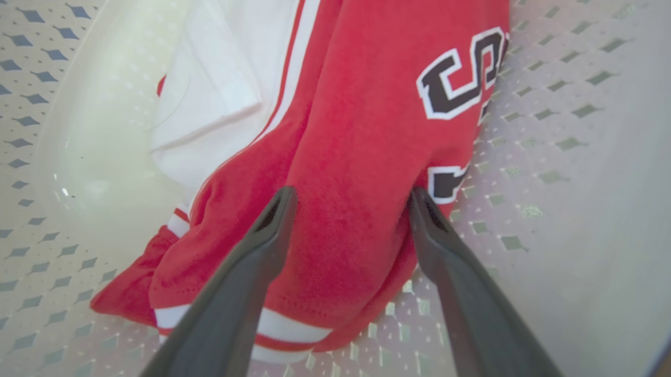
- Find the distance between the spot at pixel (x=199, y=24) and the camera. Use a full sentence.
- The spot at pixel (x=199, y=24) appears at a camera distance of 16.3 centimetres.
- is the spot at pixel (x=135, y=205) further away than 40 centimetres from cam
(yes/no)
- No
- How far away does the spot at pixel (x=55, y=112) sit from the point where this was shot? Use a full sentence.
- The spot at pixel (x=55, y=112) lies at roughly 13.3 centimetres from the camera.
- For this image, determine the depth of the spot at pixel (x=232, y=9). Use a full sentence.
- In this image, the depth of the spot at pixel (x=232, y=9) is roughly 16.3 centimetres.
